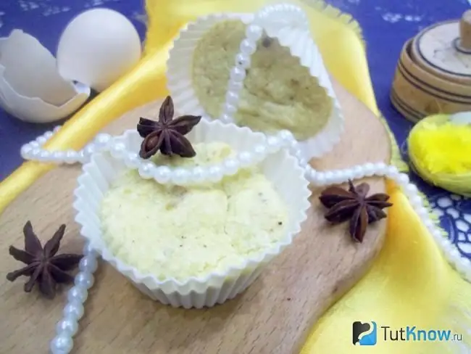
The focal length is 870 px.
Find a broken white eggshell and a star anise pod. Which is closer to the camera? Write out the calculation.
Broken white eggshell: pixel (98, 48), depth ≈ 39.2 cm
Star anise pod: pixel (43, 262), depth ≈ 28.2 cm
Comparison: 28.2 < 39.2
Closer to the camera: star anise pod
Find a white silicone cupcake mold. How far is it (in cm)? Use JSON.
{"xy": [212, 281], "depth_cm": 26.0}
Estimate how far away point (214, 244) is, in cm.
26.5
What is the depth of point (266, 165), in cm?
29.4
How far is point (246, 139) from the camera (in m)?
0.300
